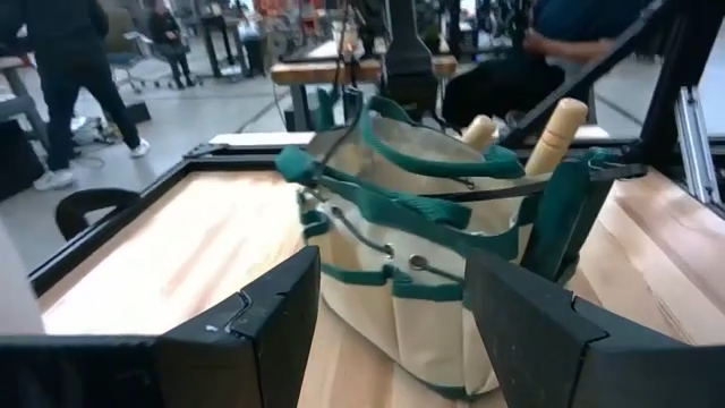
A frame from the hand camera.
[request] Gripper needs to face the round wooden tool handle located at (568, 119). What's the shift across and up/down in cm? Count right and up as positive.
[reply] (10.9, 3.0)
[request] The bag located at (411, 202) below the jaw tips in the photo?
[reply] No
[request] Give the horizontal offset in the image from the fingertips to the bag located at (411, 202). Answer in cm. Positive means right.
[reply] 1.4
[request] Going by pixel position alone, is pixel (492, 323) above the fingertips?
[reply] No
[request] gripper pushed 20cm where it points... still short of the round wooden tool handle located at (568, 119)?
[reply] No
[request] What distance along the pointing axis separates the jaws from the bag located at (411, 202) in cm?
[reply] 8.7
